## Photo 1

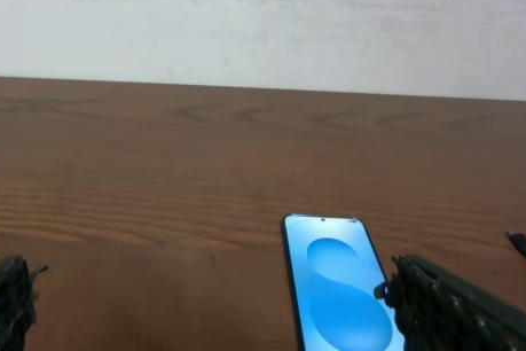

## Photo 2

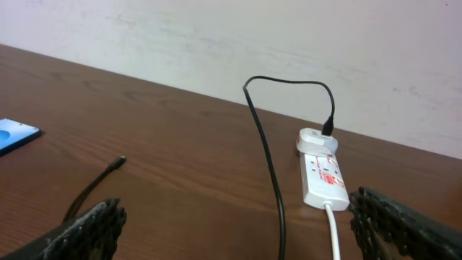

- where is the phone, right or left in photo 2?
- left
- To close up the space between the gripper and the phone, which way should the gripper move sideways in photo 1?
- right
